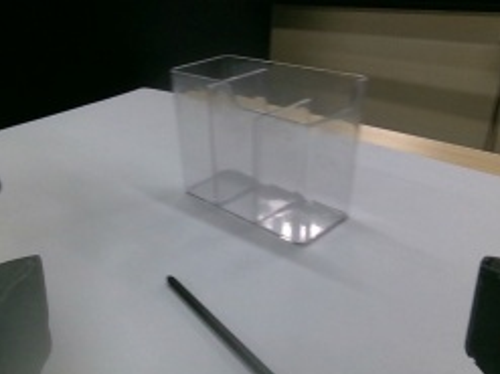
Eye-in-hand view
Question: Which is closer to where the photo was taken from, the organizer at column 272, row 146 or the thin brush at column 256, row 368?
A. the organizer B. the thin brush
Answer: B

